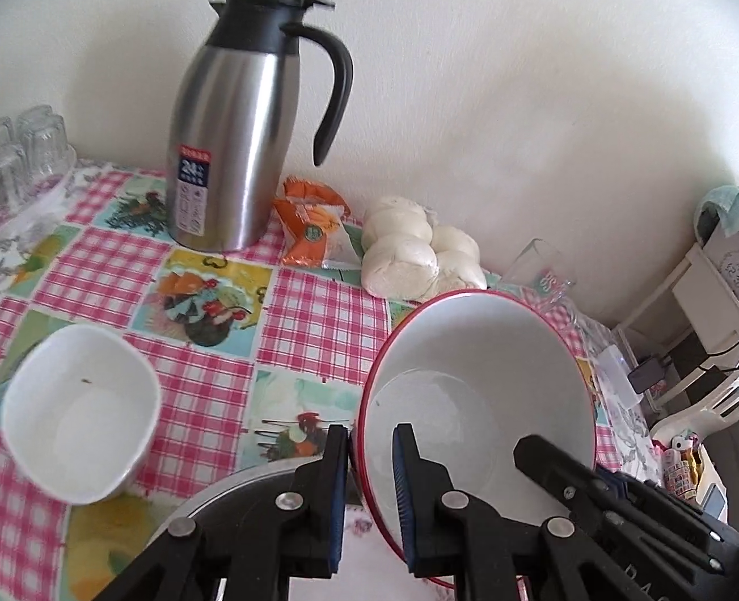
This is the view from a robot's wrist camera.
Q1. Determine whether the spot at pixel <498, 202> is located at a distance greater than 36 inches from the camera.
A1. No

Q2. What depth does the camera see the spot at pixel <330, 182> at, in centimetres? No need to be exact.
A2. 47 centimetres

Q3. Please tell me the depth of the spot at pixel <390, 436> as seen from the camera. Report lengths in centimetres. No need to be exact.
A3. 15 centimetres

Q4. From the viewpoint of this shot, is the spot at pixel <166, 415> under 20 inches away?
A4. Yes

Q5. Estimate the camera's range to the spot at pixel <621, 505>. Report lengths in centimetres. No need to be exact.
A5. 8 centimetres

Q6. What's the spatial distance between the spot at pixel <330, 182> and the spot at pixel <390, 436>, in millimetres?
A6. 403 millimetres

